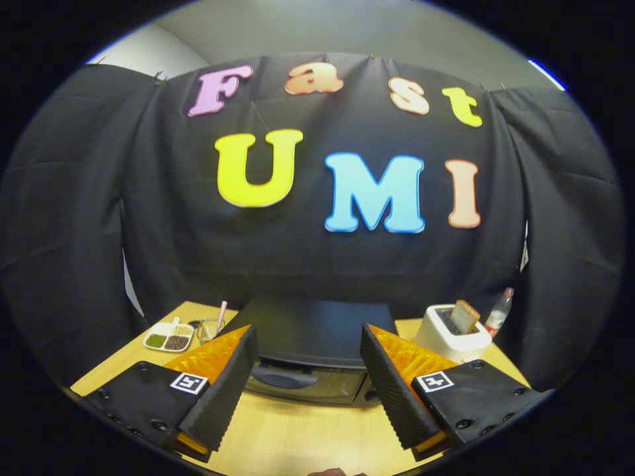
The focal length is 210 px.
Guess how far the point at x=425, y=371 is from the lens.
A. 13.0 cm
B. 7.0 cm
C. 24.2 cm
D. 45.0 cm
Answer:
B
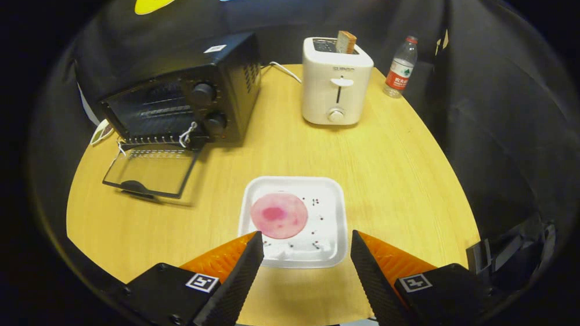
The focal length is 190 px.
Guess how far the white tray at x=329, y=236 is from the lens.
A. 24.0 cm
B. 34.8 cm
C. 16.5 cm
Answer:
A
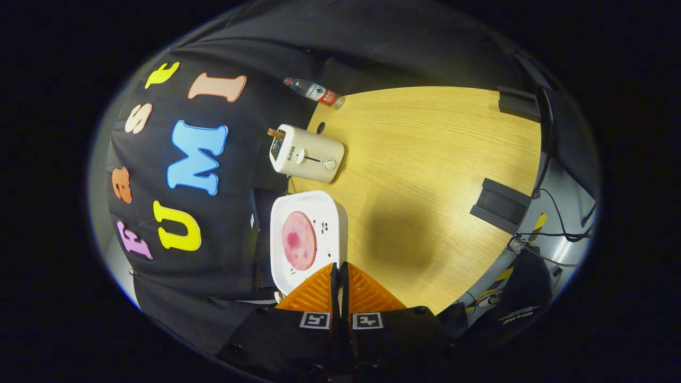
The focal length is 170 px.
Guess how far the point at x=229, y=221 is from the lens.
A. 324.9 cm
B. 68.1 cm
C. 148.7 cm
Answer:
B
